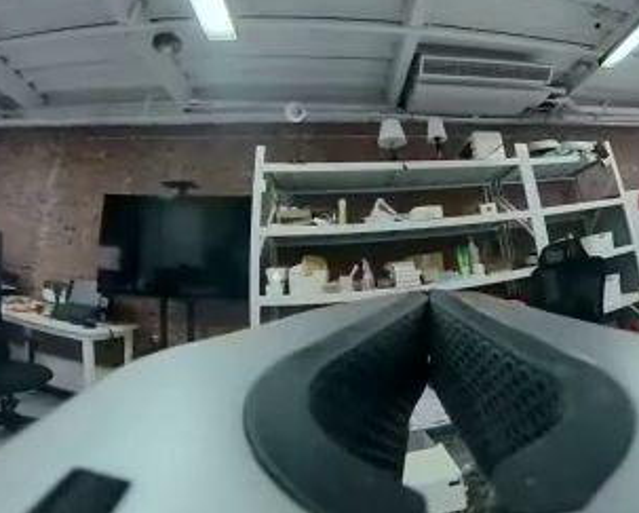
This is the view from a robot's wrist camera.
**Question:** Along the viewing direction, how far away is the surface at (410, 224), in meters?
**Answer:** 2.106 m

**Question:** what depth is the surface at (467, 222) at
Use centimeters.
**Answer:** 210.4 cm

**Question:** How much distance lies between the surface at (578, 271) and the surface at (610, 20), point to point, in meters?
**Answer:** 2.175 m

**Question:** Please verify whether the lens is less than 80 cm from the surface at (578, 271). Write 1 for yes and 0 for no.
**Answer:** 0

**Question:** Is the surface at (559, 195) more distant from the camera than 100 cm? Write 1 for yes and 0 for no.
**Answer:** 1

